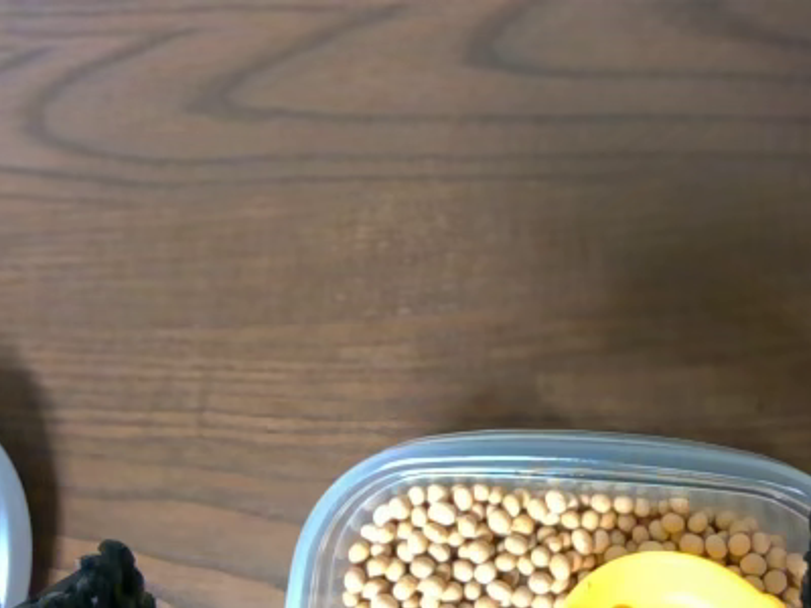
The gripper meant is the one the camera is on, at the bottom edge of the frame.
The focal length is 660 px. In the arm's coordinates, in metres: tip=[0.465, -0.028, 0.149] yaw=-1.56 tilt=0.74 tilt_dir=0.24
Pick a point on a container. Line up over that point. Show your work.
Container: at (649, 467)
Spot straight below the gripper: (527, 580)
Offset right in the image ~ 0.035 m
Offset up in the image ~ 0.031 m
Image right, in the arm's axes = (cos(yaw), sin(yaw)) = (cos(-1.56), sin(-1.56)) = (0.011, -1.000)
Image up, in the arm's axes = (-sin(yaw), cos(yaw)) = (1.000, 0.011)
Move = offset right * image right + offset up * image up = 0.035 * (0.011, -1.000) + 0.031 * (1.000, 0.011) = (0.031, -0.035) m
Goal = tip + move = (0.465, -0.028) + (0.031, -0.035) = (0.496, -0.063) m
Distance to move = sqrt(0.031**2 + (-0.035)**2) = 0.047 m
Lined up already (within 0.02 m)? 0.047 >= 0.02, so no
